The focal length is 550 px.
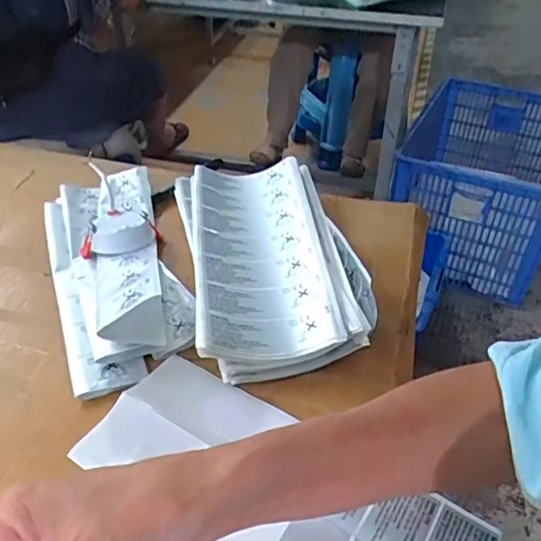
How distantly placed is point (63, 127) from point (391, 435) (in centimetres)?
135.8

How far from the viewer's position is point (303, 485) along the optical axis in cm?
27.2

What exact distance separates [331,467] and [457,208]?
1.55 meters

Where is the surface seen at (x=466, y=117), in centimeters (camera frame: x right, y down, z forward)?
(80.4, -62.8, 227.6)

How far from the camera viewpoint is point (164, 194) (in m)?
0.70

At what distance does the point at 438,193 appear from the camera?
1.68m

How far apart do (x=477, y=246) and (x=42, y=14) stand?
1327 millimetres

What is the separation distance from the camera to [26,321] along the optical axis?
53.7 centimetres

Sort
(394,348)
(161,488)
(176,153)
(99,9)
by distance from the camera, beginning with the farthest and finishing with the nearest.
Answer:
(176,153) > (99,9) > (394,348) > (161,488)

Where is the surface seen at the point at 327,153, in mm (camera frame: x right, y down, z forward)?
(251, -514, 2436)

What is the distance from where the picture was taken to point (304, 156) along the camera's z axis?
2496mm

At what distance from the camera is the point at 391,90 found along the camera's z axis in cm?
162.8

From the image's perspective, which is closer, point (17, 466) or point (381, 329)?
point (17, 466)

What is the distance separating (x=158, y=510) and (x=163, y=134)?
2091 mm

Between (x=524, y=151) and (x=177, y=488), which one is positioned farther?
(x=524, y=151)

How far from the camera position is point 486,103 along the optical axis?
7.475ft

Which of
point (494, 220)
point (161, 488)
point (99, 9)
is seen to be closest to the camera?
point (161, 488)

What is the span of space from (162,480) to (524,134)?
7.696ft

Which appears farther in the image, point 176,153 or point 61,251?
point 176,153

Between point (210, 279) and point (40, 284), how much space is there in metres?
0.19

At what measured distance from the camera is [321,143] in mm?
2484

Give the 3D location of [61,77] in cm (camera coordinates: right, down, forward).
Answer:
(-51.6, -47.6, 136.5)

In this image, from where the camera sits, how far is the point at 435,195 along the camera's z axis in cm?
168.6
